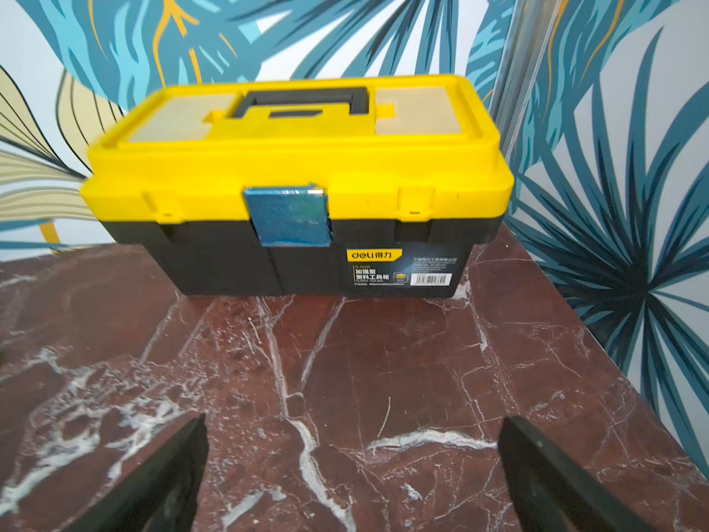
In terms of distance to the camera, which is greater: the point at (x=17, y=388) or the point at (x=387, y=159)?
The point at (x=17, y=388) is the more distant one.
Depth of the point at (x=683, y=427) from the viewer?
It's 11.1 inches away.
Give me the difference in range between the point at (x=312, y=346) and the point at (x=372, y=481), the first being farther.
3.0 inches more distance.
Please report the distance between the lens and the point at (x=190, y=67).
Depth: 13.5 inches.
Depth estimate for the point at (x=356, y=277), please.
It's 12.8 inches away.
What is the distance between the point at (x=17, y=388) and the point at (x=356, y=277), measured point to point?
~14.3 inches
